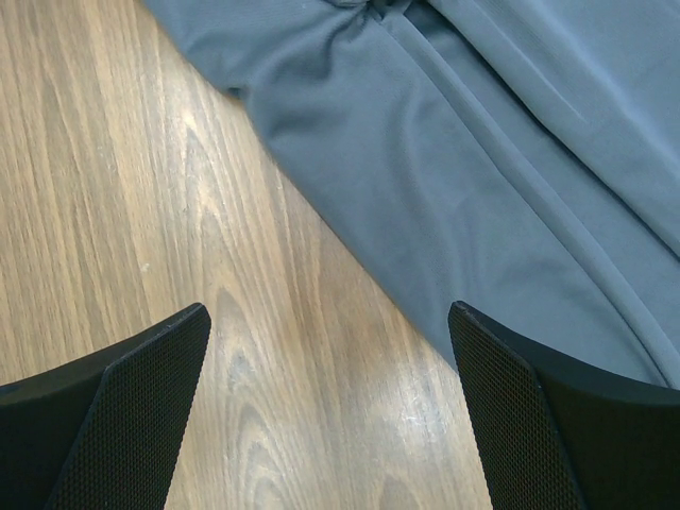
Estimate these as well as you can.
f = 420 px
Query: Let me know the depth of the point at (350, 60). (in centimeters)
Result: Approximately 22.8 cm.
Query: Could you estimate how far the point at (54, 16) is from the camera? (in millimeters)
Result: It's roughly 234 mm from the lens.
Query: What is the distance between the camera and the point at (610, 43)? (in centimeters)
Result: The point at (610, 43) sits about 22.3 cm away.
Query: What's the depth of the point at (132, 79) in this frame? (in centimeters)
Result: 23.3 cm from the camera.
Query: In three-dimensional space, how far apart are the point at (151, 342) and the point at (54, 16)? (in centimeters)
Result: Around 23.3 cm, point to point.
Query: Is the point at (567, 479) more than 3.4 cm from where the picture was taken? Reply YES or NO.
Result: YES
